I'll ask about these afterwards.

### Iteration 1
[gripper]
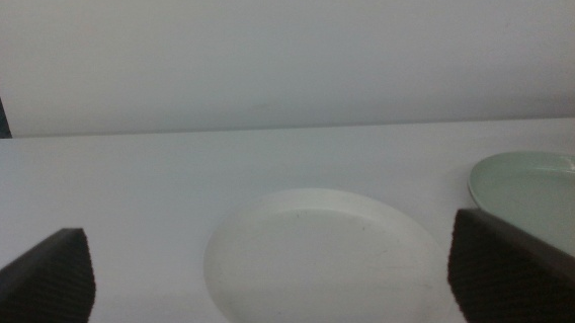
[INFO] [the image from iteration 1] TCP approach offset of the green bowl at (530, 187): 30.9 centimetres

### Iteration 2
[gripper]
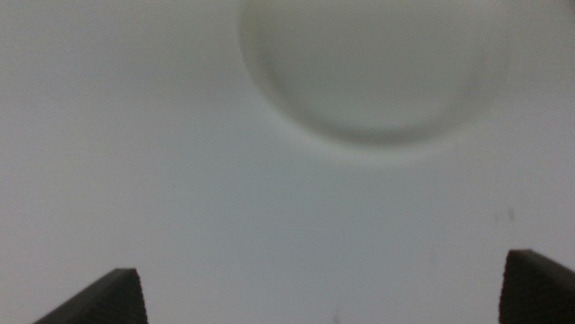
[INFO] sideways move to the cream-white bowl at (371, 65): 4.3 centimetres to the right
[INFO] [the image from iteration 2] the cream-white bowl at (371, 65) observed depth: 30.2 centimetres
